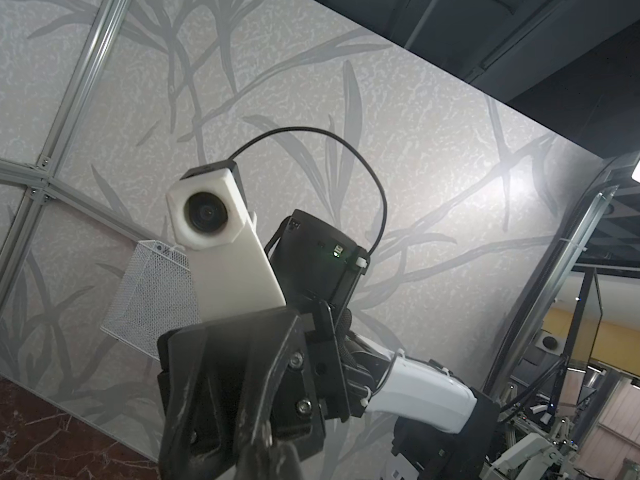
| sensor-to-point at 454,279 distance | 0.787 m |
| sensor-to-point at 430,226 distance | 0.782 m |
| the point at 315,176 depth estimate | 0.758 m |
| the point at 496,199 range from camera | 0.796 m |
| 3D dist the point at 71,159 to the point at 330,55 | 0.591 m |
| 3D distance between the point at 158,281 and the point at 454,279 | 0.628 m |
| est. distance the point at 430,226 to the point at 315,176 | 0.262 m |
